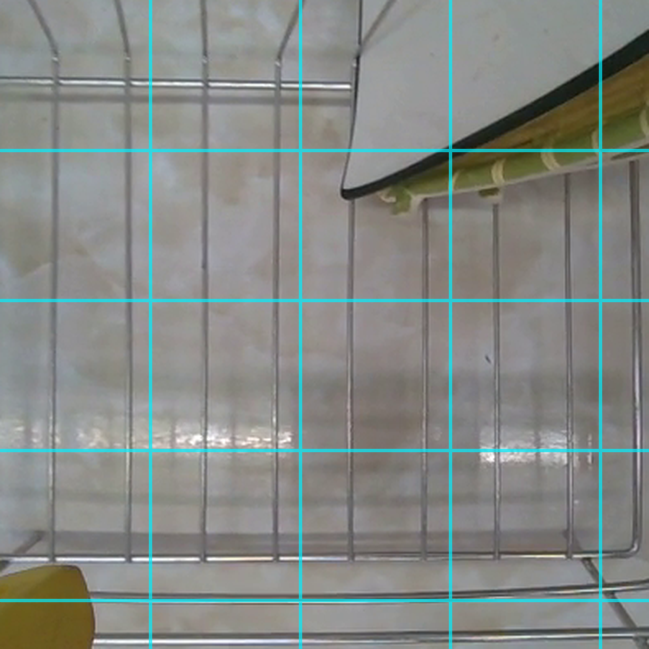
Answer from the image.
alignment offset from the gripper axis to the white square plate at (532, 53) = right: 3.4 cm; up: 7.0 cm
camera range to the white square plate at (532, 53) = 16.6 cm
